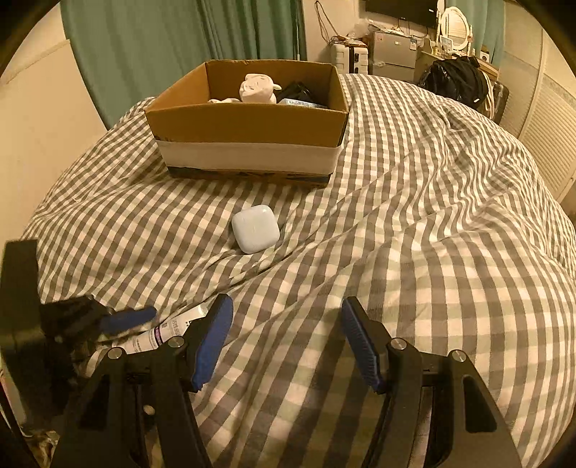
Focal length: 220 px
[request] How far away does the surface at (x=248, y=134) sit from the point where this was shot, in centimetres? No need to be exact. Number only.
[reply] 20
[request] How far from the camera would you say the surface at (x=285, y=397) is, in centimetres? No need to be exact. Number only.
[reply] 9
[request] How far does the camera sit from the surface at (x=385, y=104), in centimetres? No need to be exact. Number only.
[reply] 35
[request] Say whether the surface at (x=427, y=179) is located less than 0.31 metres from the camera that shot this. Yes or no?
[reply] yes
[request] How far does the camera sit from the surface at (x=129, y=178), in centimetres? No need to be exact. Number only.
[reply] 25
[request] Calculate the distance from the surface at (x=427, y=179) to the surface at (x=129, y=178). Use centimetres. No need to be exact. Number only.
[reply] 40
